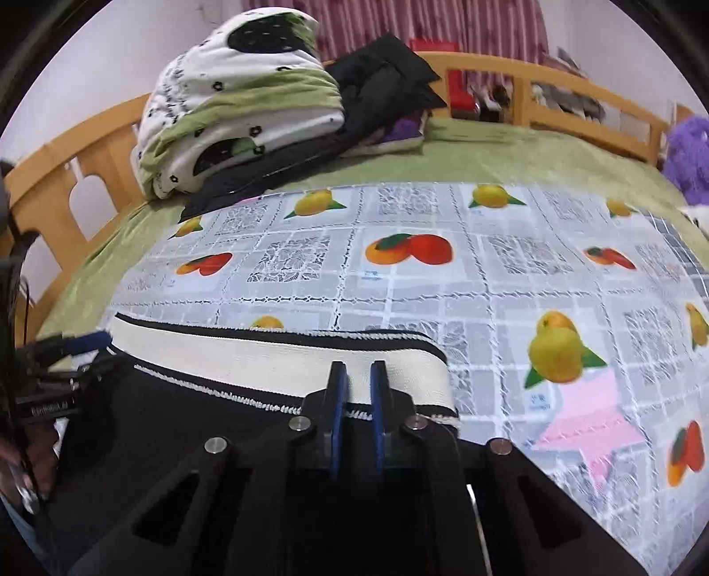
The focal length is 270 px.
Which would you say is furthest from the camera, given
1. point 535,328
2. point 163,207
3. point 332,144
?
point 163,207

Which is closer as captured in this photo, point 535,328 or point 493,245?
point 535,328

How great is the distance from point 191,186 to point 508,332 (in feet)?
2.223

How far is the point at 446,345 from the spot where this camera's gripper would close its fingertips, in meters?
0.087

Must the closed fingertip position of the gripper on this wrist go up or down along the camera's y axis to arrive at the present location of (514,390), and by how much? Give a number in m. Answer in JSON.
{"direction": "down", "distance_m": 0.023}

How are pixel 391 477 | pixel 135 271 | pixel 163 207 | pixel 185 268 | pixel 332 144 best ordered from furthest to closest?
pixel 163 207 > pixel 332 144 > pixel 135 271 > pixel 185 268 > pixel 391 477

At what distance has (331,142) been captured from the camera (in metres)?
0.455

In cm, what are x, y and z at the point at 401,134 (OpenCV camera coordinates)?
(8.6, -34.9, 48.8)

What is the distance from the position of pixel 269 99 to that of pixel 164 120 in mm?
291

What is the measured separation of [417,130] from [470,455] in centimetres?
59.1

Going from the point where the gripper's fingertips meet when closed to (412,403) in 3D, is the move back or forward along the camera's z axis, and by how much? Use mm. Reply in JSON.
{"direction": "back", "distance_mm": 41}

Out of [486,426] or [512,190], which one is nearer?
[486,426]

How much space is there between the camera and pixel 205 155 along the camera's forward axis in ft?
1.434

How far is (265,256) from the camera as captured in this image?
0.290 m

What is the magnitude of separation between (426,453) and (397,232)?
251 millimetres

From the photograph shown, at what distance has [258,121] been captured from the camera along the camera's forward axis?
0.399m

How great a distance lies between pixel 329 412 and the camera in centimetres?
8.3

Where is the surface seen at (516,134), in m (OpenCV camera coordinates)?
(0.442, -0.473, 0.570)

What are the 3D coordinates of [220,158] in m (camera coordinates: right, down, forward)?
(-0.282, -0.290, 0.446)

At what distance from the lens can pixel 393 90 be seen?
0.437 metres

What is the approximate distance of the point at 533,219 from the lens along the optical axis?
0.916 feet

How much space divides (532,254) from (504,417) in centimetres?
17.6

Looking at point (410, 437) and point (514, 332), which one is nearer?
point (410, 437)

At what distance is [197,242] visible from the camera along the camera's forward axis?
364mm

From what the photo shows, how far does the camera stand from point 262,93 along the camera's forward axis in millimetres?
368

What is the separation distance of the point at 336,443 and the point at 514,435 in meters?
0.130

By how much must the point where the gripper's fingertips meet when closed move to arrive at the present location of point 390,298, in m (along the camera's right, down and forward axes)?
(0.024, -0.039, 0.095)
